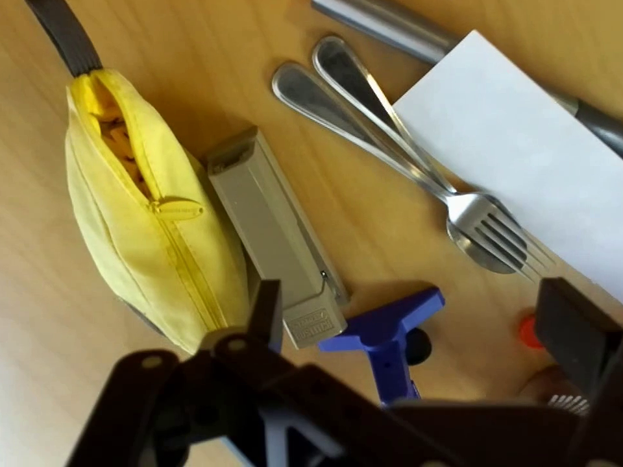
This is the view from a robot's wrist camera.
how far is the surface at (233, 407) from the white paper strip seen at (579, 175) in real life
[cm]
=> 26.1 cm
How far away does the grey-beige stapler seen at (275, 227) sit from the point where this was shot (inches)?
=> 10.9 in
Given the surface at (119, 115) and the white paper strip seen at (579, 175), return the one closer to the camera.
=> The surface at (119, 115)
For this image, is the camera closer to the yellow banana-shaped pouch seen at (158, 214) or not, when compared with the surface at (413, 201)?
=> Yes
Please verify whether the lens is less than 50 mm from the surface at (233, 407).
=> No
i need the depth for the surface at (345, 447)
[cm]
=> 7.7 cm
